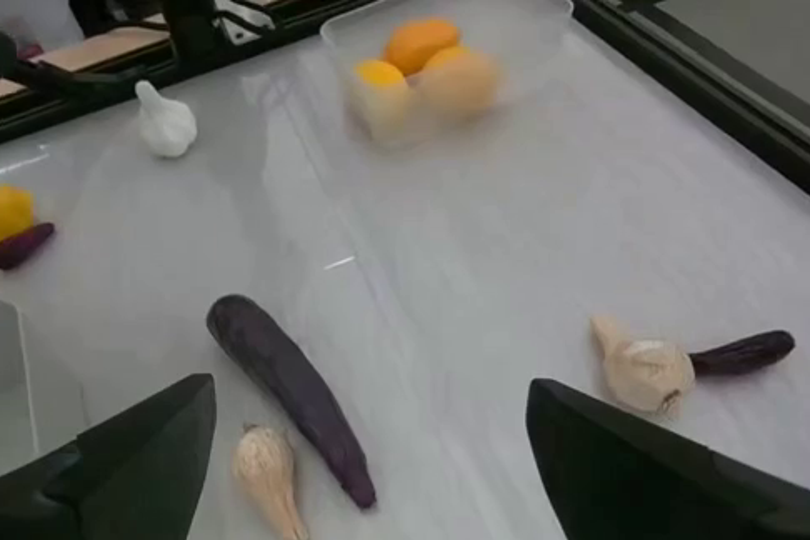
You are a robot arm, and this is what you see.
Teleop here, how wide is the garlic bulb at 165,119 so I can set the jaws? 6 cm
Is the long purple eggplant at 247,332's width bigger than 1 cm? Yes
How much distance separates the camera from the garlic bulb at 165,119? 51 cm
Report the longest visible dimension of the long purple eggplant at 247,332. 15 cm
Tell me the distance from the camera to the long purple eggplant at 247,332. 34 cm
